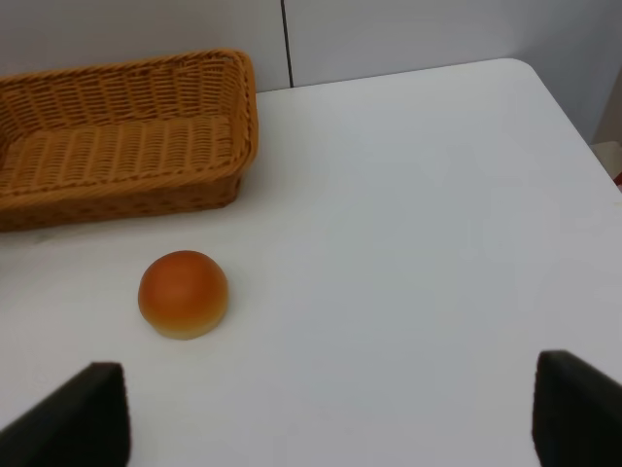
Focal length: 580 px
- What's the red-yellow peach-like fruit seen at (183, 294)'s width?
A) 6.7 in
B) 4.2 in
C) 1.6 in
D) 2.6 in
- D
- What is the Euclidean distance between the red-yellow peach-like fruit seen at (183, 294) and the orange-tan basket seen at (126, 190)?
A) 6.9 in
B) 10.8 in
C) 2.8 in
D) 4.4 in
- D
